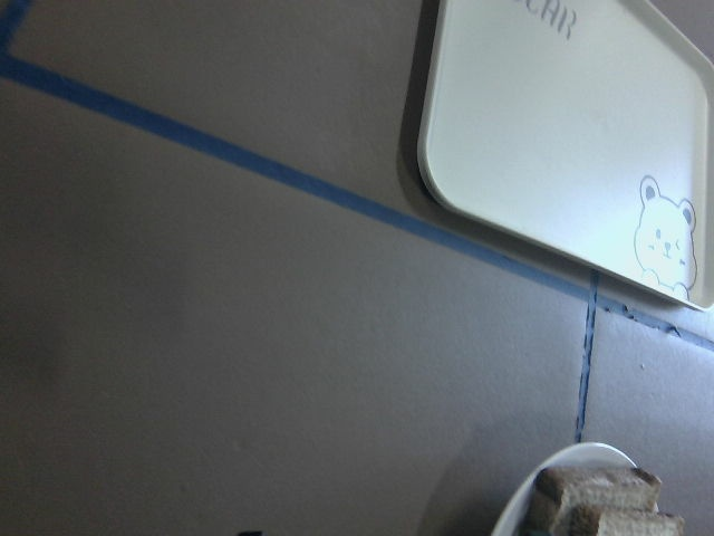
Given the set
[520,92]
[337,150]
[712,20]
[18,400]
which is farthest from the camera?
[712,20]

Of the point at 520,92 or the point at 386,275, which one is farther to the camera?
the point at 520,92

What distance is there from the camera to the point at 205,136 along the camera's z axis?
0.24 meters

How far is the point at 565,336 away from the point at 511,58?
0.20 meters

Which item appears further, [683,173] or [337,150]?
[683,173]

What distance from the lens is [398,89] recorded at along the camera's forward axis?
30.9 centimetres

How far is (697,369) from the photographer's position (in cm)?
48.6

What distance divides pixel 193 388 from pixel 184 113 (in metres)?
0.12

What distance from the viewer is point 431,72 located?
1.040 feet

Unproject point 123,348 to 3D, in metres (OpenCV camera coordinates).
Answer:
(-0.098, 0.032, 0.216)

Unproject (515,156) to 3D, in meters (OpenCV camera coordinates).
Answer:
(0.110, -0.079, 0.361)

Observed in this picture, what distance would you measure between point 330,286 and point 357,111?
0.10 metres

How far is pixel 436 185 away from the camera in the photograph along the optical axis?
0.992 feet

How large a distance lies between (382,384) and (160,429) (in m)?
0.12

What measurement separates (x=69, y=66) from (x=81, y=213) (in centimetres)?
6.1

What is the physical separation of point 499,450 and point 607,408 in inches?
4.89

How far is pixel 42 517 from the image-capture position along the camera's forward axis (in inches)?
7.72

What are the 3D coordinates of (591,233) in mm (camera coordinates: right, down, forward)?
(182, -29, 403)

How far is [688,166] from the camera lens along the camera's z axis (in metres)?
0.50

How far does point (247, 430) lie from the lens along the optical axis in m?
0.24

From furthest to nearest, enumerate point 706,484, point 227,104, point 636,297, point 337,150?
point 706,484
point 636,297
point 337,150
point 227,104

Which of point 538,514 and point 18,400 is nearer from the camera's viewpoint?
point 18,400

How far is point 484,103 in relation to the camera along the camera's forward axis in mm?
348
